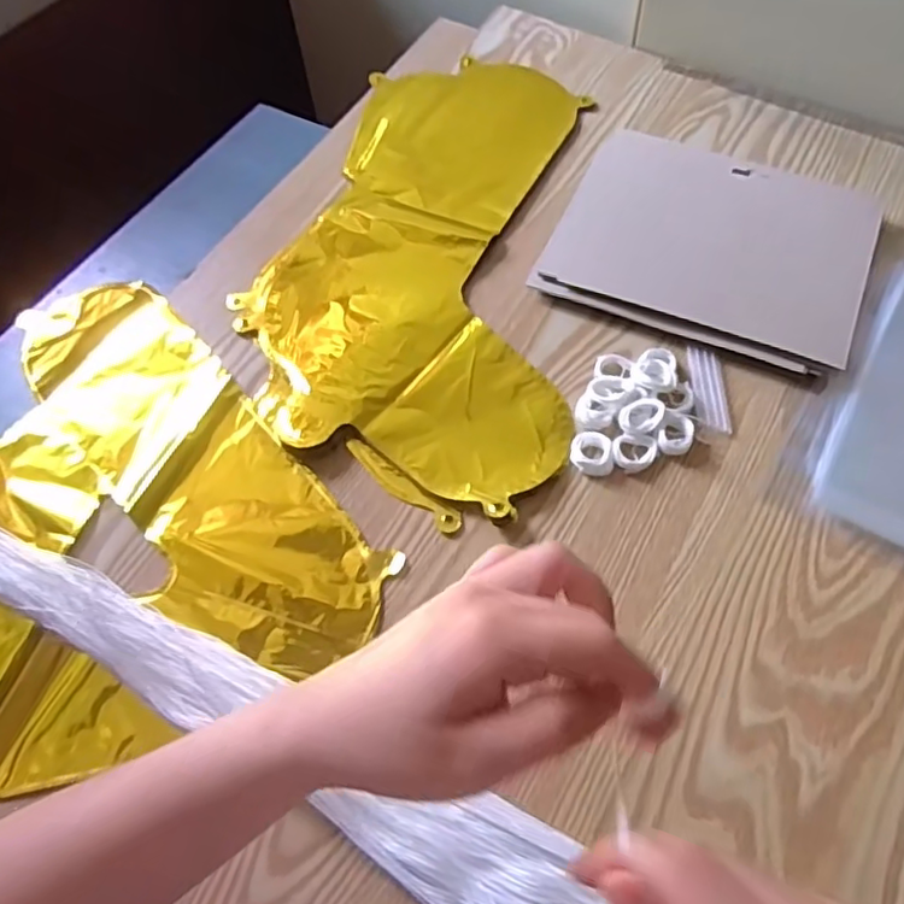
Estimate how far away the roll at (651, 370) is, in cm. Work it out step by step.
Opposite edges: (630, 371), (677, 371)
Actual size ≈ 3.1 cm
Size in pixels = 677 - 630 = 47 px
Focal length ≈ 730 px
Depth = focal length * actual size / size in pixels = 730 * 3.1 / 47 = 48.1 cm
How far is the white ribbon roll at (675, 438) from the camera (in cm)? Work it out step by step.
Opposite edges: (672, 414), (672, 457)
Actual size ≈ 2.6 cm
Size in pixels = 457 - 414 = 43 px
Depth = focal length * actual size / size in pixels = 730 * 2.6 / 43 = 44.1 cm
